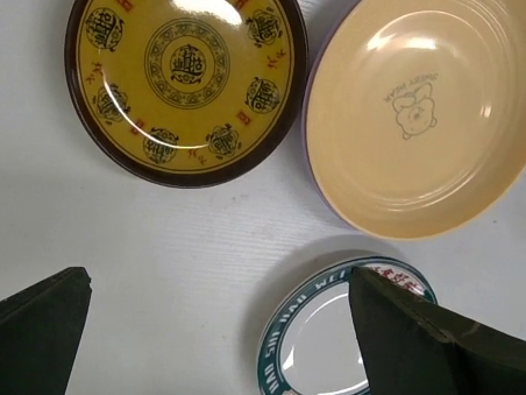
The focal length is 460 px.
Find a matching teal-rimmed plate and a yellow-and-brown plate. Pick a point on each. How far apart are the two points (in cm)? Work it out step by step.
Matching teal-rimmed plate: pixel (312, 376), depth ≈ 42.4 cm
Yellow-and-brown plate: pixel (187, 42), depth ≈ 28.2 cm
Gap in the image plane ≈ 27.4 cm
Depth gap = 42.4 - 28.2 = 14.2 cm
Distance = √(gap in the image plane² + depth gap²) = √(27.4² + 14.2²) = 30.9 cm
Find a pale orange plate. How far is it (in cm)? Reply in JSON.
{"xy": [433, 85], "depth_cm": 35.0}
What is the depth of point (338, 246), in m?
0.389
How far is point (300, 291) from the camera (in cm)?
36.9
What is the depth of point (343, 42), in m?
0.304
